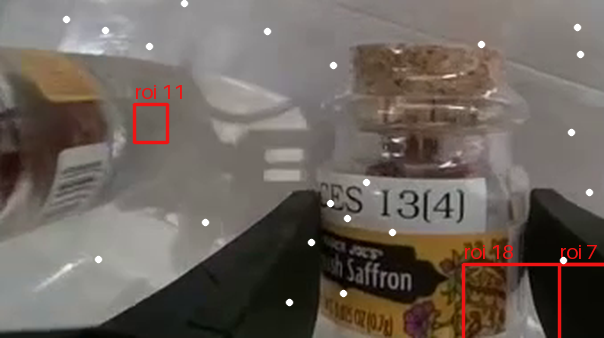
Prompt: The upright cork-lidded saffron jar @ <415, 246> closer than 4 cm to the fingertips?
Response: Yes

